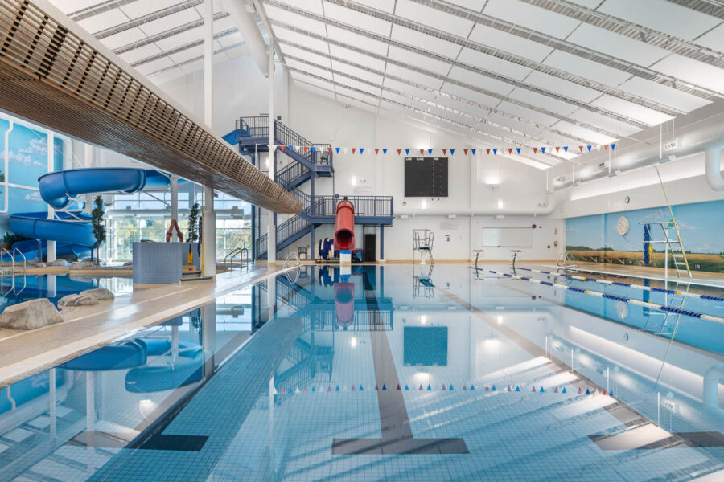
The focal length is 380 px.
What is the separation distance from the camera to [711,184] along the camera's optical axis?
9234 mm

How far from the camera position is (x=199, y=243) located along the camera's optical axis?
10.6 metres

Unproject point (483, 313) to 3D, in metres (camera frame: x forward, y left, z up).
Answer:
(5.21, -1.66, -0.99)

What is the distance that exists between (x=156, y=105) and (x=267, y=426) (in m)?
4.23

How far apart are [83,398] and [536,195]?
1855 centimetres

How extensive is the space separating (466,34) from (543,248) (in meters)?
12.5

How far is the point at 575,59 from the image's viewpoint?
8.02 meters

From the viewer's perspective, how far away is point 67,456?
1.71 meters

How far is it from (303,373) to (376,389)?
61cm

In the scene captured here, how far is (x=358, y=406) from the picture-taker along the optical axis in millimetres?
2279

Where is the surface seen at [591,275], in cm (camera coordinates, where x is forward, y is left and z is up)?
(1185, -713, -106)

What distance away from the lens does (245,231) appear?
18.8 m

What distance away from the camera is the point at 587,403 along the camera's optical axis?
2297mm

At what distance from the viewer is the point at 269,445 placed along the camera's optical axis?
71.1 inches

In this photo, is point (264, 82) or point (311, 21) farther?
point (264, 82)

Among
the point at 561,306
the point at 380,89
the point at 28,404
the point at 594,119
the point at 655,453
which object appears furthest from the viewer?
the point at 380,89

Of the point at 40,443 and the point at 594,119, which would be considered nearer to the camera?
the point at 40,443

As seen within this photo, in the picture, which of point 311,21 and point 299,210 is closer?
point 311,21

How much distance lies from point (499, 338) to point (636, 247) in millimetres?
12682

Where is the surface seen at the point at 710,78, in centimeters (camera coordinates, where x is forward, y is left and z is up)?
(725, -662, 309)

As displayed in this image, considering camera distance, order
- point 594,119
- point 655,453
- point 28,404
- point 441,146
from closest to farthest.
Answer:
point 655,453
point 28,404
point 594,119
point 441,146

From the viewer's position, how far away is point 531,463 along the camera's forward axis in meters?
1.67

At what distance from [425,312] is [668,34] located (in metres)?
6.39
